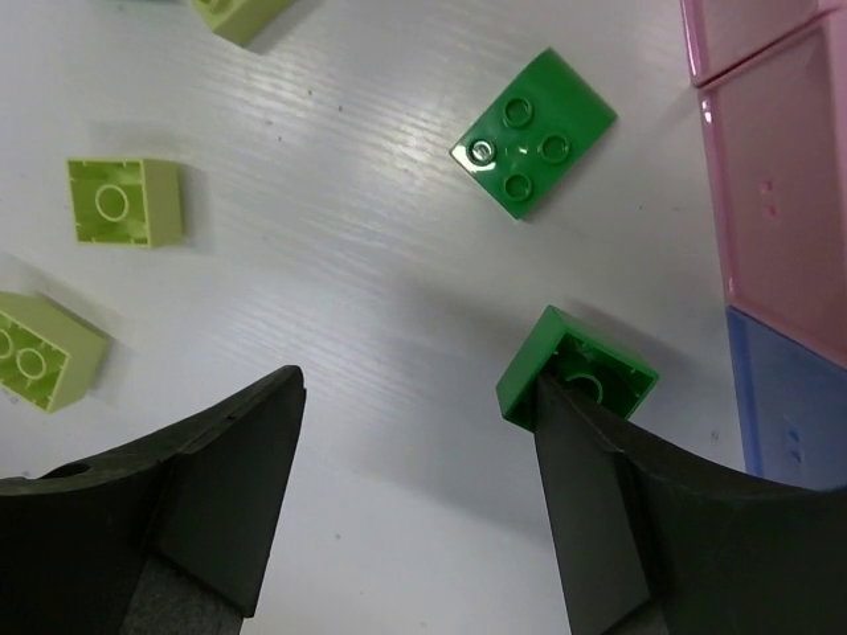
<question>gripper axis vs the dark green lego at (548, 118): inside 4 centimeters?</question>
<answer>nope</answer>
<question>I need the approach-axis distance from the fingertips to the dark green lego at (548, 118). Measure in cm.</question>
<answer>6.7 centimeters in the pointing direction.</answer>
